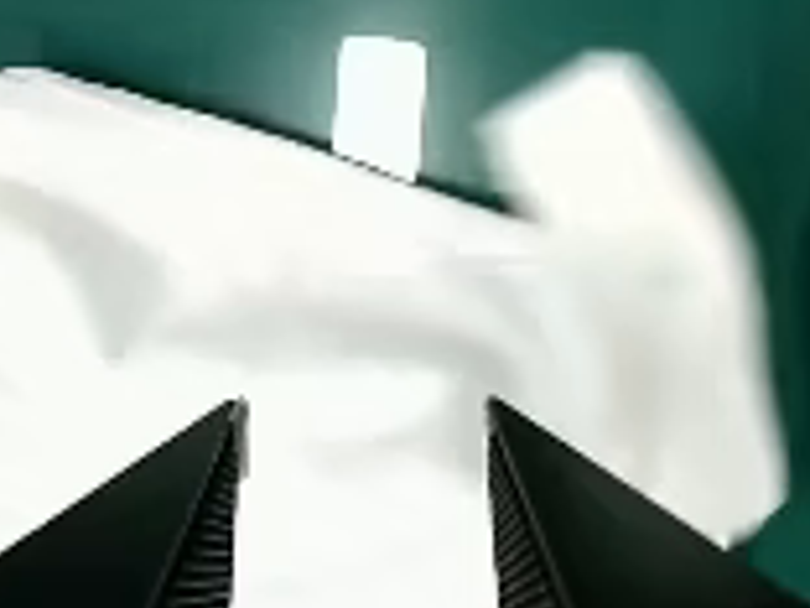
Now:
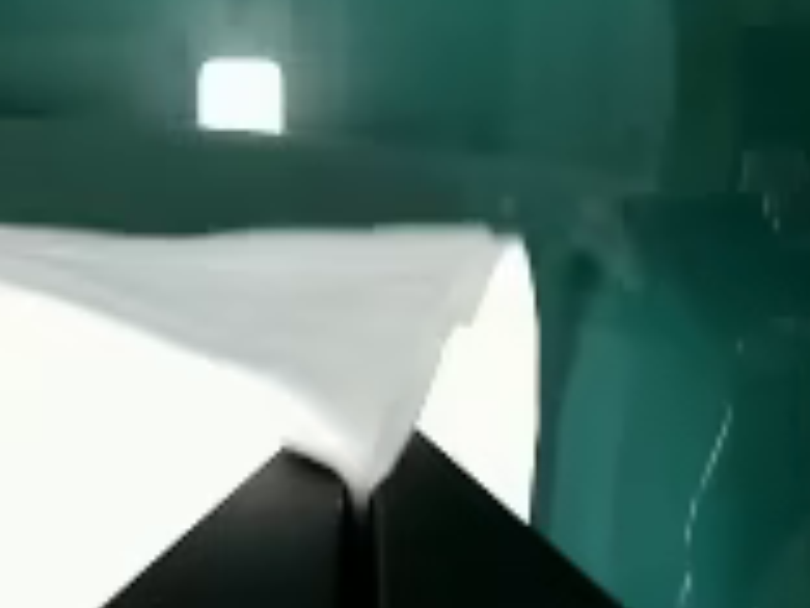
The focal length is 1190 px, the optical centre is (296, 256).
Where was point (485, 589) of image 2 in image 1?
on the gripper
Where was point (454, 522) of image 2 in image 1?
on the gripper
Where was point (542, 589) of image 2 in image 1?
on the gripper
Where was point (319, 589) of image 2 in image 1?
on the gripper
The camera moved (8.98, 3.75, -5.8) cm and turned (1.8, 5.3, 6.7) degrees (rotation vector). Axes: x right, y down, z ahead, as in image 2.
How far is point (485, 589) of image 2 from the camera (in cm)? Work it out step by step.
Match in image 1: it moves with the camera, so can't triangulate
Depth by eye ≈ 11.3 cm
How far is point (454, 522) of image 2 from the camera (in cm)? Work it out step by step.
Match in image 1: it moves with the camera, so can't triangulate
Depth by eye ≈ 12.7 cm
